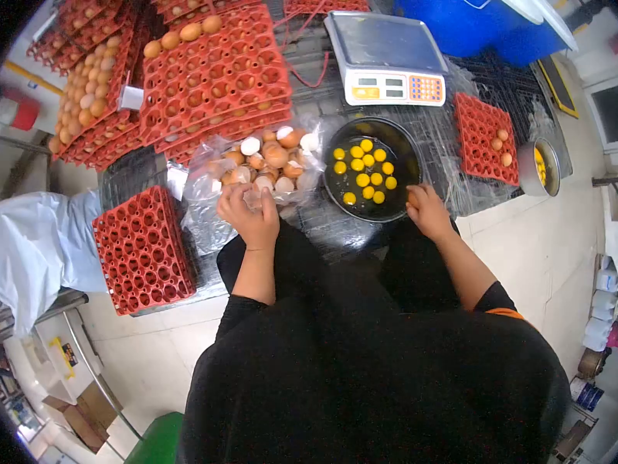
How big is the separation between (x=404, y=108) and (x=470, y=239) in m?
0.57

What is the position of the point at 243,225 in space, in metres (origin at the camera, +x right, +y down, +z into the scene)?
(-0.100, -0.011, 0.352)

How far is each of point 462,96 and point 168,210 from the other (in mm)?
971

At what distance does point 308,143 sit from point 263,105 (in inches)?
5.26

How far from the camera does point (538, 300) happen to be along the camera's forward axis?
88.8 centimetres

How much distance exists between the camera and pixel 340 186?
600 mm

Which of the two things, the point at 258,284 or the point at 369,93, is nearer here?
the point at 258,284

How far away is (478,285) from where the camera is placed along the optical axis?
1.118 ft

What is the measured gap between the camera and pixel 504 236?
0.80m

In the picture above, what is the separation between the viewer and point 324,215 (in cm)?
61.7

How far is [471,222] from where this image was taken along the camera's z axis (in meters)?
0.76

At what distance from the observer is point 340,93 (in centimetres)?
60.7

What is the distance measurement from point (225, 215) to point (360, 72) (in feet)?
1.64

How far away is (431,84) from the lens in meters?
0.55

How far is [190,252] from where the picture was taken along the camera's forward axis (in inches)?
23.63

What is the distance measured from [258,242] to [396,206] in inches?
16.40

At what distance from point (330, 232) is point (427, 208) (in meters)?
0.27

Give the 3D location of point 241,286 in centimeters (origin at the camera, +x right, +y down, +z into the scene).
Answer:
(-10.6, 8.5, 35.6)

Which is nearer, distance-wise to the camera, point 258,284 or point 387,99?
point 258,284

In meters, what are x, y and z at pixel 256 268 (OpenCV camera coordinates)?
(-0.082, 0.056, 0.362)

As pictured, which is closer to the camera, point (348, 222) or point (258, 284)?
point (258, 284)
